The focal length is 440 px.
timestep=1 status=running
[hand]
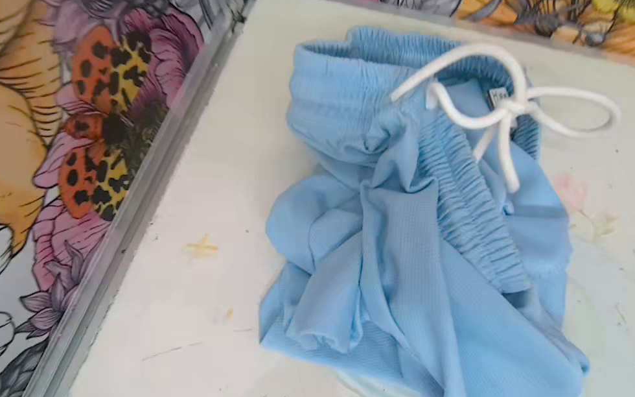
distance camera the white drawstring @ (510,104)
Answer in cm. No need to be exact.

24

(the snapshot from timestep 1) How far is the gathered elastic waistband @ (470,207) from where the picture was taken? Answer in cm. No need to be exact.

24

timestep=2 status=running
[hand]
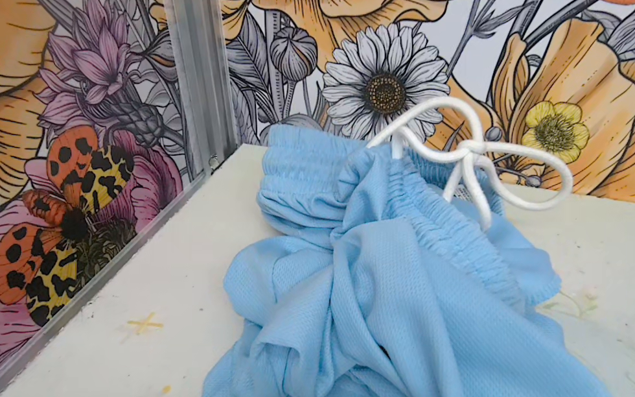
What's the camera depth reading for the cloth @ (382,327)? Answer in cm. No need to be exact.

19

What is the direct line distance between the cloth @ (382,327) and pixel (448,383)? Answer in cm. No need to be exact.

4

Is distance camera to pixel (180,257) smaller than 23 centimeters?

nope

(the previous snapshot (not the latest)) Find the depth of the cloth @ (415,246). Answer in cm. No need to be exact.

23

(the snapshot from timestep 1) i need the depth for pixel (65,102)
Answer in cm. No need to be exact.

33

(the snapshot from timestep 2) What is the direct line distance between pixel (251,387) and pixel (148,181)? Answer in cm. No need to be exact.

29

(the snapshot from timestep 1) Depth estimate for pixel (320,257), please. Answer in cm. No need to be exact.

27

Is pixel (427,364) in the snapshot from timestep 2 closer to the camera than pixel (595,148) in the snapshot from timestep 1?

yep

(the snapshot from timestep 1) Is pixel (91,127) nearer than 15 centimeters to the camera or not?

nope

